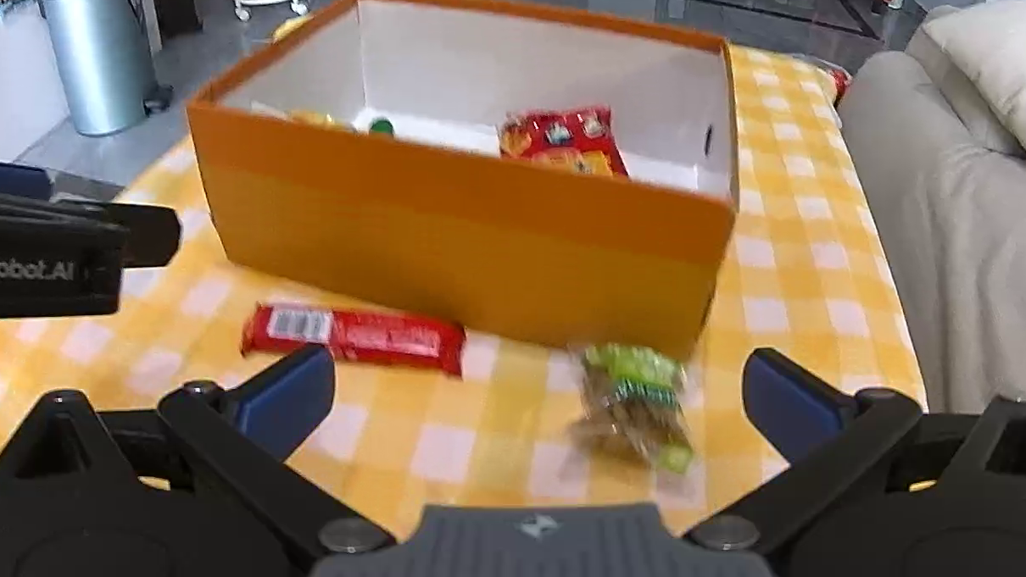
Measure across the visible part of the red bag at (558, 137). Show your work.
Real span ≈ 8.0 cm
Opposite edges: (499, 134), (614, 141)
Span in pixels = √((614 - 499)² + (141 - 134)²) = 115 px
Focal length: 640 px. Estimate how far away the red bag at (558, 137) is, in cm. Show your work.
Distance = focal length × real span / span in pixels = 640 × 8.0 / 115 = 44.5 cm
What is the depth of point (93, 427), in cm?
6.8
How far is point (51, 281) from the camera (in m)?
0.111
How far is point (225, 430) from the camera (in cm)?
7.4
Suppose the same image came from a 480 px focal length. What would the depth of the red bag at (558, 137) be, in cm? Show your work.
Distance = focal length × real span / span in pixels = 480 × 8.0 / 115 = 33.4 cm
